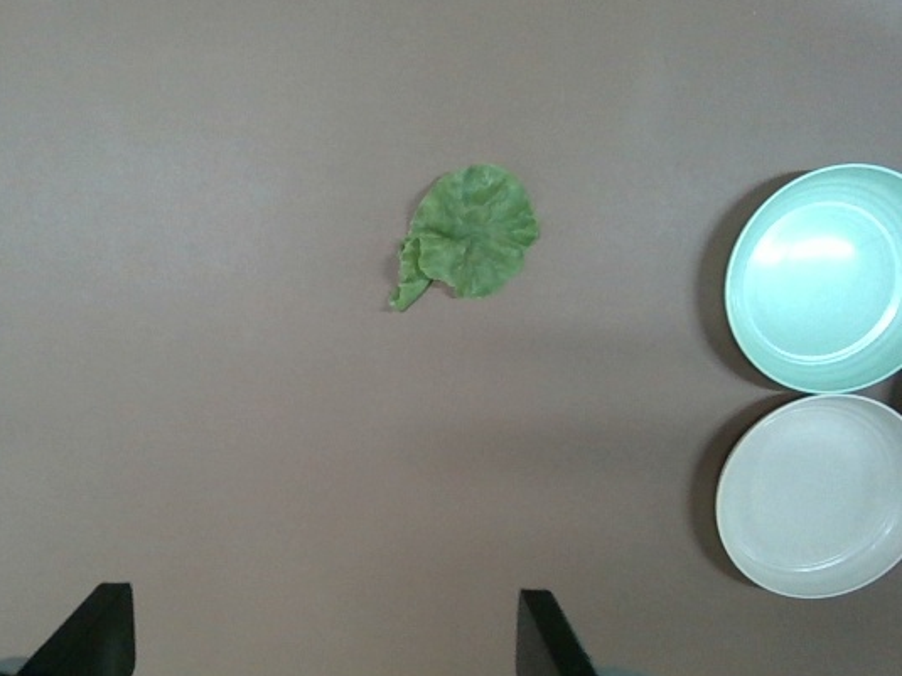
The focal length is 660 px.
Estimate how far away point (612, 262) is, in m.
0.58
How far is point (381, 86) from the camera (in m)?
0.56
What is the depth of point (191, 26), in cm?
54.9
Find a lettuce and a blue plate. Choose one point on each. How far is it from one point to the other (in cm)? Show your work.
Lettuce: at (472, 231), depth: about 57.6 cm
Blue plate: at (813, 275), depth: about 57.9 cm
Offset across the image: about 30.8 cm
Depth offset = 57.9 - 57.6 = 0.3 cm
Straight-line distance = sqrt(offset across the image^2 + depth offset^2) = sqrt(30.8^2 + 0.3^2) = 30.8 cm
